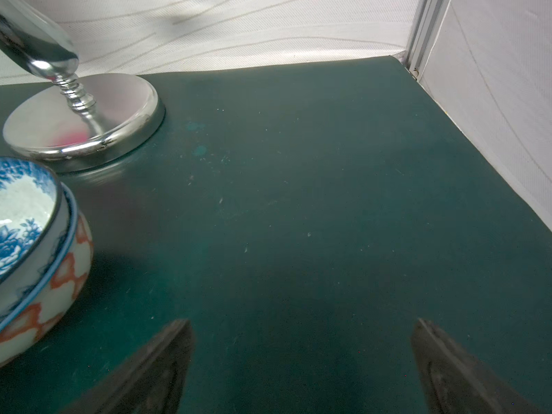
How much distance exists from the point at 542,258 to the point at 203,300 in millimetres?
284

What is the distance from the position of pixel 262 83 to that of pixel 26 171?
0.955 feet

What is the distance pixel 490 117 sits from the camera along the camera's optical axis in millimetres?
273

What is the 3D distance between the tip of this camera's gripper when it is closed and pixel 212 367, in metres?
0.084

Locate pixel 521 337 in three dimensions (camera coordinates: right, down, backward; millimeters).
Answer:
(172, 85, -151)

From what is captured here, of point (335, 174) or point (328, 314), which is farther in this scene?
point (335, 174)

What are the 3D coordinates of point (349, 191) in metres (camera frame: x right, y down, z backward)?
(0.075, -0.015, -0.230)

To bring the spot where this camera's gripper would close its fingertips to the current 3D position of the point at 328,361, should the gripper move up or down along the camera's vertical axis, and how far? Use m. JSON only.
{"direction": "down", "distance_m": 0.043}

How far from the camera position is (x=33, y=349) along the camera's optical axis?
0.160 metres

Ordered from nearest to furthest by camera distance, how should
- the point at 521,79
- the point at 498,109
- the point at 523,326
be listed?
the point at 523,326 < the point at 521,79 < the point at 498,109

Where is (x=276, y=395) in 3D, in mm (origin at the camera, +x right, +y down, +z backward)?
(1, 104, -139)

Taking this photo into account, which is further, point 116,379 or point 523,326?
point 523,326

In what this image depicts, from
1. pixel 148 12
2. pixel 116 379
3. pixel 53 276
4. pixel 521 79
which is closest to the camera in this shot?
pixel 116 379

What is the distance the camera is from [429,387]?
0.281ft

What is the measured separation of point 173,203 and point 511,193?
0.342m

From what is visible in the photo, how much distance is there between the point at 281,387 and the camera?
0.141 m

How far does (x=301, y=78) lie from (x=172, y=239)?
1.005ft

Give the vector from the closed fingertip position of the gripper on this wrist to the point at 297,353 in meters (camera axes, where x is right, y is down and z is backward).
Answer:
(0.007, 0.039, -0.055)

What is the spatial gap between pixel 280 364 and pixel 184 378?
75mm

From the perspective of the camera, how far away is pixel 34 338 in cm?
13.7

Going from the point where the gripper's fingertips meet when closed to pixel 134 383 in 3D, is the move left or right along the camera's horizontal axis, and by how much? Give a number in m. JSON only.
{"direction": "left", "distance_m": 0.046}

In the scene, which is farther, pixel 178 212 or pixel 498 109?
pixel 498 109

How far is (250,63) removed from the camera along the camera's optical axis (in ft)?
1.293

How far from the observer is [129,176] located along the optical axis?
24.9 cm

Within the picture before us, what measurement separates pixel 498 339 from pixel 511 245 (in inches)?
3.48

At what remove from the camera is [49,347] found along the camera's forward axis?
0.160m

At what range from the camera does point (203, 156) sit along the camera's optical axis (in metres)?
0.265
